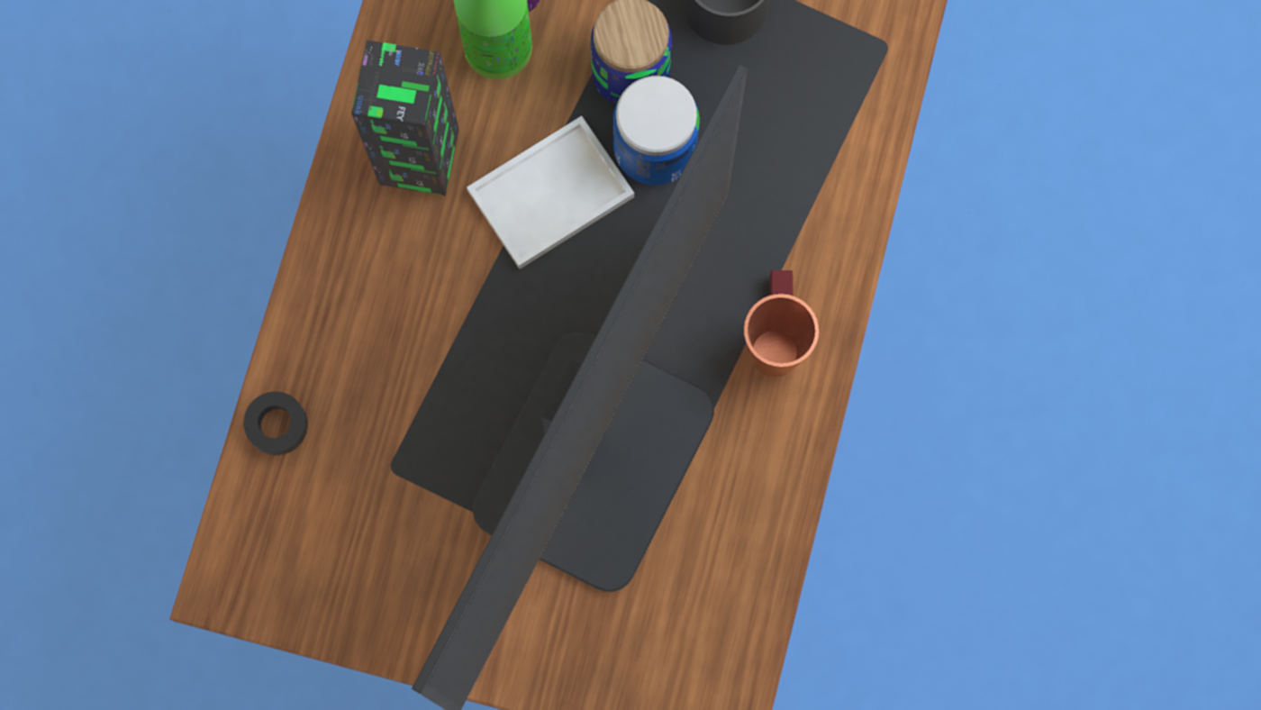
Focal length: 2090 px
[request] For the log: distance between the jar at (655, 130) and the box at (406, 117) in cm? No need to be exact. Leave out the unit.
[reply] 25
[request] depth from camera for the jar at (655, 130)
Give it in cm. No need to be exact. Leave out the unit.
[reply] 199
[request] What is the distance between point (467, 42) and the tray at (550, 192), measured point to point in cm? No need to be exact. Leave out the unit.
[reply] 17
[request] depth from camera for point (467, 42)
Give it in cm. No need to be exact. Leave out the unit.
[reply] 204
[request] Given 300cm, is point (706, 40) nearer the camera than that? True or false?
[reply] true
